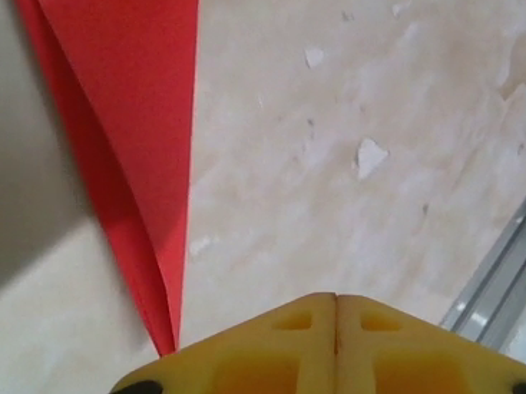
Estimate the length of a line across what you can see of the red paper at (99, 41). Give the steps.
Real span ≈ 3.2 cm
Edge pixels: (40, 64), (197, 4)
Span in pixels = √((197 − 40)² + (64 − 4)²) = 168 px
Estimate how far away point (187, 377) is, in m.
0.07
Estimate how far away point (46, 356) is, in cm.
10.7
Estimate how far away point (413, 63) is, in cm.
18.4
